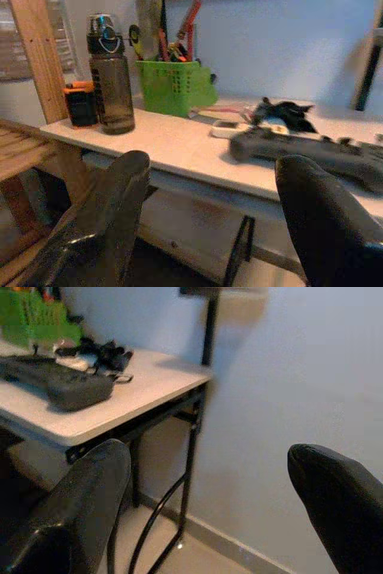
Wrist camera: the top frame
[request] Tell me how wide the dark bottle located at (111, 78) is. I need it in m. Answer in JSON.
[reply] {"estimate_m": 0.071}
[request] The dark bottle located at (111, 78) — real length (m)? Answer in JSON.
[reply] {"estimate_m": 0.227}
